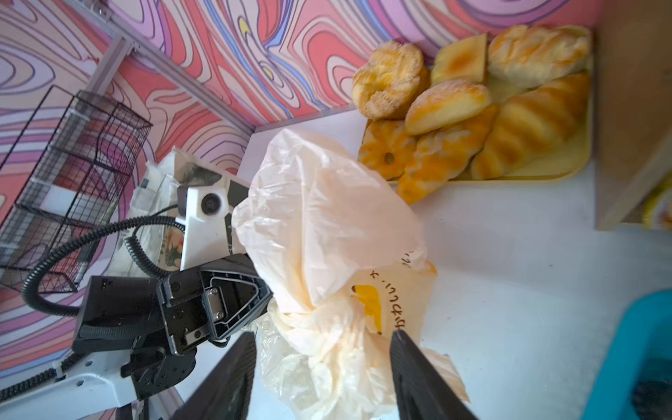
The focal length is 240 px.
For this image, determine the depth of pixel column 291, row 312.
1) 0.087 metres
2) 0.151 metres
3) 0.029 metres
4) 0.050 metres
2
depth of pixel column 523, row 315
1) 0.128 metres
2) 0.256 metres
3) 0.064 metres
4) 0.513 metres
2
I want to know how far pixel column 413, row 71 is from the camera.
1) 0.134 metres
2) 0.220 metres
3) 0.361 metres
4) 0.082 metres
3
